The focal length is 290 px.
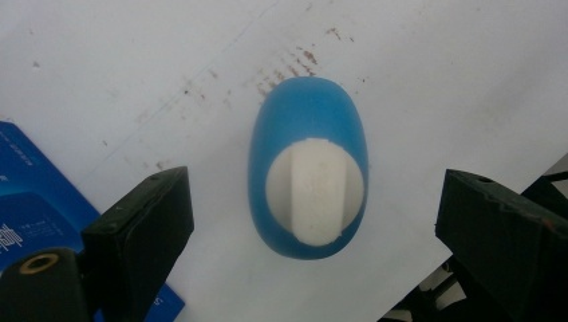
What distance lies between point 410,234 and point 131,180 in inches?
10.99

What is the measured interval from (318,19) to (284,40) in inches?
1.53

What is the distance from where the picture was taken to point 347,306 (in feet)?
0.943

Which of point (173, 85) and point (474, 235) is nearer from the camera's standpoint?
point (474, 235)

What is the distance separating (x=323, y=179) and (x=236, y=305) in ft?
0.811

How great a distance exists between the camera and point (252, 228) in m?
0.284

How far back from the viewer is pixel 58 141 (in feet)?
0.928

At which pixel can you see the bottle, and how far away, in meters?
(308, 167), 0.091 meters

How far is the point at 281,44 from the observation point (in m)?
0.281

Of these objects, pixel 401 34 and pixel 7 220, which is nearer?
pixel 7 220

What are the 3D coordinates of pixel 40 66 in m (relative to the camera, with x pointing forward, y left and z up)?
(0.282, 0.238, 0.093)

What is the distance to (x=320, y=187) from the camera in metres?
0.088

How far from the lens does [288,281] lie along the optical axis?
0.286 m

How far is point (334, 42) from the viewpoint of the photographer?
282 millimetres

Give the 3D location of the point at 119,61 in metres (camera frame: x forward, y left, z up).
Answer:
(0.281, 0.160, 0.098)

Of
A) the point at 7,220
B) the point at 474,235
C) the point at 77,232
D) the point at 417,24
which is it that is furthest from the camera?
the point at 417,24

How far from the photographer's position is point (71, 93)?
28.2cm

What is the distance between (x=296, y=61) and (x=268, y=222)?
21.5 centimetres
